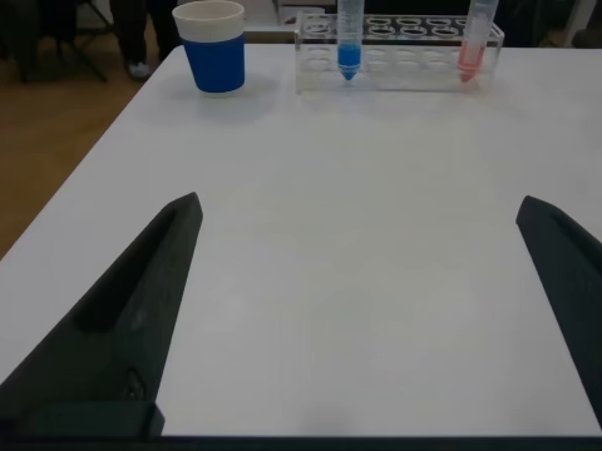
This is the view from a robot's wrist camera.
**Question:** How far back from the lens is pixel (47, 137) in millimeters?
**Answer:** 1829

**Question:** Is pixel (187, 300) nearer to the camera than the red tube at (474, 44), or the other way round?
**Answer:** pixel (187, 300)

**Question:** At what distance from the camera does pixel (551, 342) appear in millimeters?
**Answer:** 240

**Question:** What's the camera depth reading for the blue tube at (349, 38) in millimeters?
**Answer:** 454

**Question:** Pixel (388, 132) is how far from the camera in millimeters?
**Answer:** 427

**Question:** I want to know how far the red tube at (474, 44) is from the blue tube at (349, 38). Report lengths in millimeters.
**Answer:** 144

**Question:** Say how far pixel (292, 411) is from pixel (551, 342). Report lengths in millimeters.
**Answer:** 163

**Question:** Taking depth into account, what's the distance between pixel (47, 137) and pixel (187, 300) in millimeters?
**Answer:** 1913

